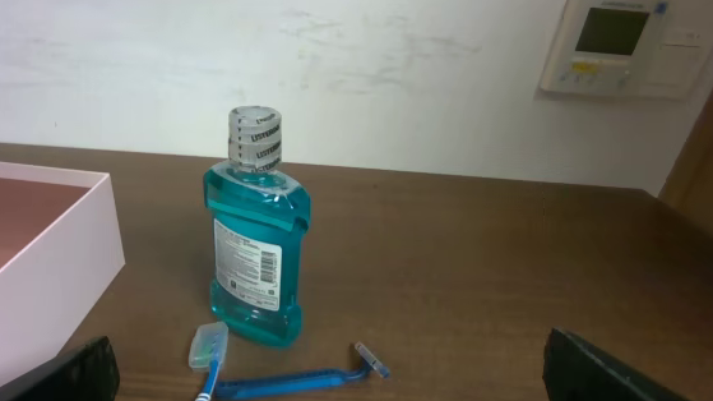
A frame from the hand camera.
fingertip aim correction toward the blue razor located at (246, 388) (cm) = 4.6 to the left and 15.1 down
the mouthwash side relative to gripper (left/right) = left
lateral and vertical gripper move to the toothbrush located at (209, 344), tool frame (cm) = 7.8 to the left and 14.5 down
